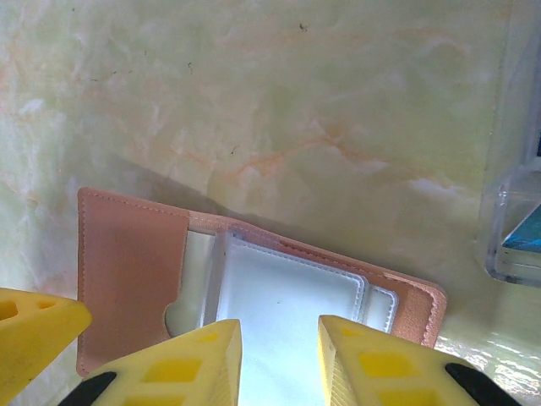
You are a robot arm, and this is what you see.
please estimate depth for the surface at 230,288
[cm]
14.5
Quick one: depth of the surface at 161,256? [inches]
6.3
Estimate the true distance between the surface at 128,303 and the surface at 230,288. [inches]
2.5
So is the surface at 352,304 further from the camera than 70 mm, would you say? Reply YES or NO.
YES.
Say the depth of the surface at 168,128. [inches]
6.0
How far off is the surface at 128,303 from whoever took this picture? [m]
0.170
